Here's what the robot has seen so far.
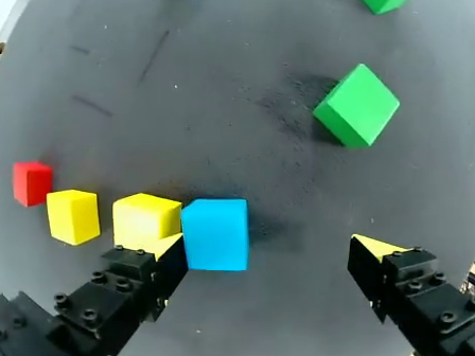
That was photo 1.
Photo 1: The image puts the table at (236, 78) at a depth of 0.119 m.
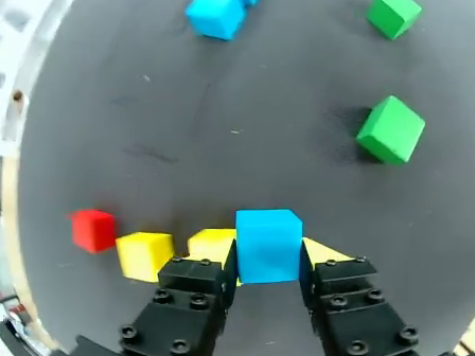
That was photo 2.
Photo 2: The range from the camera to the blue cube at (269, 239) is 0.095 m.
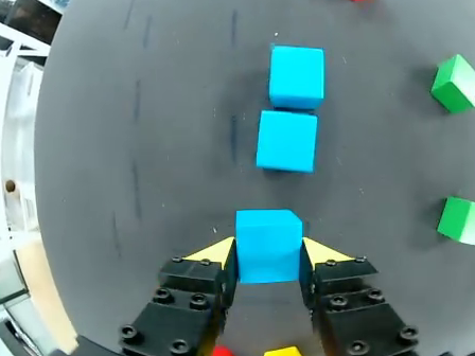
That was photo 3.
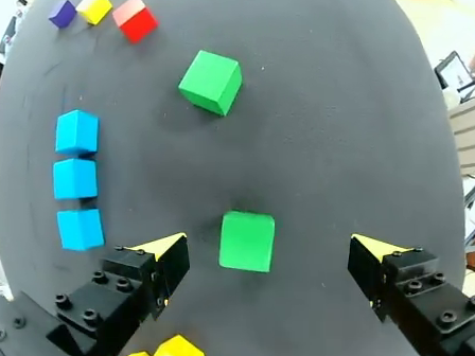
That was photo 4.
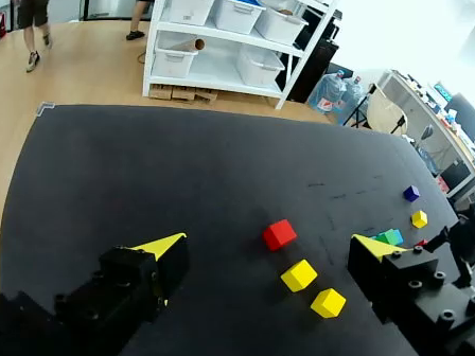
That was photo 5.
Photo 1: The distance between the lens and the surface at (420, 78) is 0.105 m.
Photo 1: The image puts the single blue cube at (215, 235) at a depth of 0.101 m.
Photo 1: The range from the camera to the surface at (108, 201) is 0.135 m.
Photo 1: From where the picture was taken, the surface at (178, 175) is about 0.128 m away.
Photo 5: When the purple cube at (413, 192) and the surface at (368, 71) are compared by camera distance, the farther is the surface at (368, 71).
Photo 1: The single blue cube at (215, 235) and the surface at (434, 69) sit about 0.188 m from each other.
